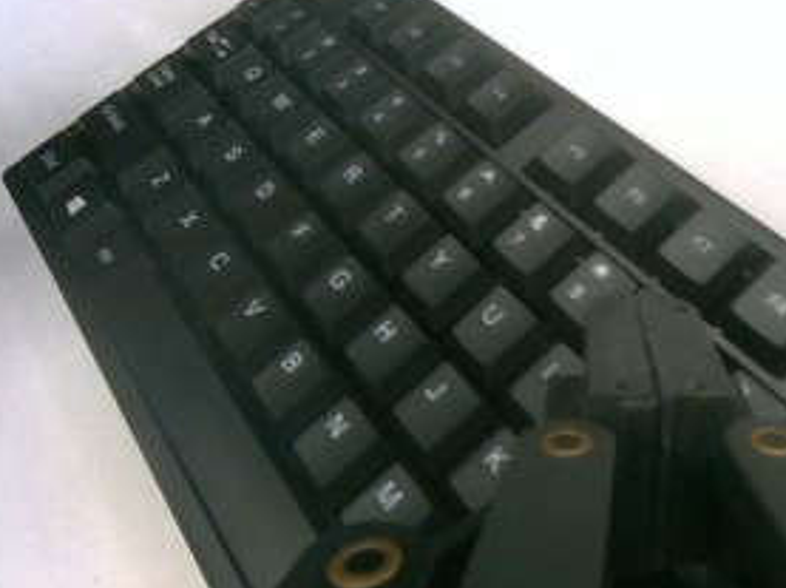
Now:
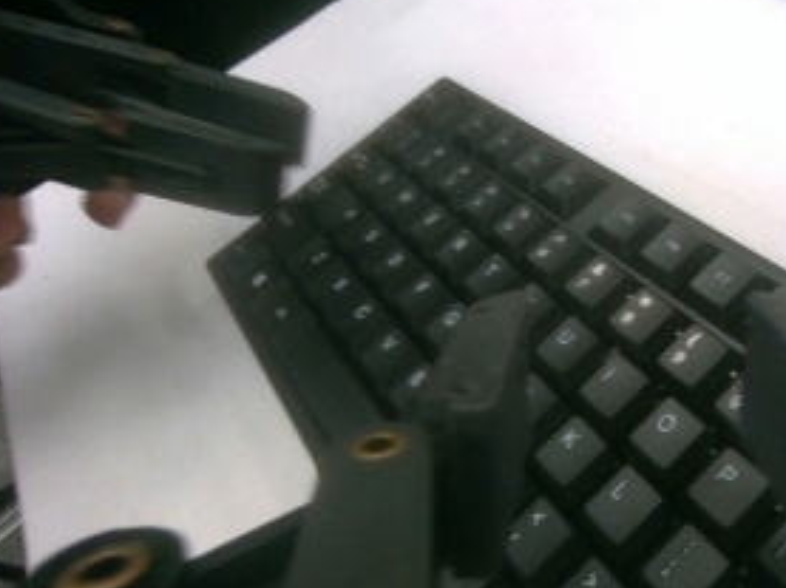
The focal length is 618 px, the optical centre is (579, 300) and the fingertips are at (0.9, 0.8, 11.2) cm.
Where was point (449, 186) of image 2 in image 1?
[340, 90]
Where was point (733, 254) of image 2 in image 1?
[712, 209]
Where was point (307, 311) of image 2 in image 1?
[143, 254]
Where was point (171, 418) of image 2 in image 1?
out of view
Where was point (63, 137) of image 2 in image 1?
out of view
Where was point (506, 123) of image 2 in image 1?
[419, 8]
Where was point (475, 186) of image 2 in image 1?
[375, 93]
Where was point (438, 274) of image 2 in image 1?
[323, 213]
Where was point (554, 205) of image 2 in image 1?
[481, 128]
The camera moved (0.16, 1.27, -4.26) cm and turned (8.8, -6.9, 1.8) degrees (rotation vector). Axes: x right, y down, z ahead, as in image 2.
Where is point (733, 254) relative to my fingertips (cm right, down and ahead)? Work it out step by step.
Same point in image 1: (712, 209)
Lens distortion: small
With the camera's turn undone = (712, 209) rotated by (-8.8, 6.9, -1.8) degrees = (789, 298)
Shift in x = 789 - 733 = 56 px
Pixels from centre = 789 - 579 = 210 px
Depth = (focal length * move right - pixels from centre * move ahead) / shift = (618 * 0.16 - 210 * (-4.26)) / 56 = (98.88 - (-894.6)) / 56 = 993.48 / 56 = 17.7 cm
Right of the camera = (x - centre x) * depth / focal length = (733 - 579) * 17.7 / 618 = 4.4 cm
Down from the camera = (y - centre y) * depth / focal length = (254 - 300) * 17.7 / 618 = -1.3 cm
Offset = (right, down, depth) - fingertips = (4.4, -1.3, 17.7) - (0.9, 0.8, 11.2) = (3.5, -2.1, 6.5) cm
Between the fingers? no
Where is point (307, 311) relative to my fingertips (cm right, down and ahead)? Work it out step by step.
Same point in image 1: (143, 254)
Lens distortion: small
With the camera's turn undone = (143, 254) rotated by (-8.8, 6.9, -1.8) degrees = (246, 361)
Shift in x = 246 - 307 = -61 px
Pixels from centre = 246 - 579 = -333 px
Depth = (focal length * move right - pixels from centre * move ahead) / shift = (618 * 0.16 - (-333) * (-4.26)) / (-61) = (98.88 - 1418.58) / (-61) = -1319.7 / (-61) = 21.6 cm
Right of the camera = (x - centre x) * depth / focal length = (307 - 579) * 21.6 / 618 = -9.5 cm
Down from the camera = (y - centre y) * depth / focal length = (311 - 300) * 21.6 / 618 = 0.4 cm
Offset = (right, down, depth) - fingertips = (-9.5, 0.4, 21.6) - (0.9, 0.8, 11.2) = (-10.4, -0.4, 10.4) cm
Between the fingers? no
